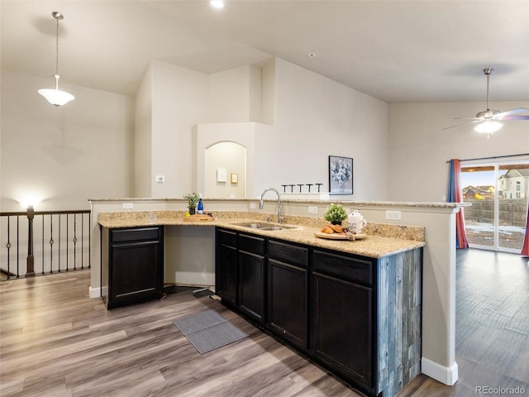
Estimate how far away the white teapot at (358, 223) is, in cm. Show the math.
Endpoints: (356, 210), (356, 234)
True size ~ 18.3 cm
Size in the image = 234 - 210 = 24 px
Focal length ~ 270 px
Depth = focal length * true size / size in the image = 270 * 18.3 / 24 = 205.9 cm
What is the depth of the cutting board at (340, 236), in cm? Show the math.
Endpoints: (315, 235), (366, 237)
True size ~ 38.5 cm
Size in the image = sqrt((366 - 315)**2 + (237 - 235)**2) = 51 px
Depth = focal length * true size / size in the image = 270 * 38.5 / 51 = 203.8 cm
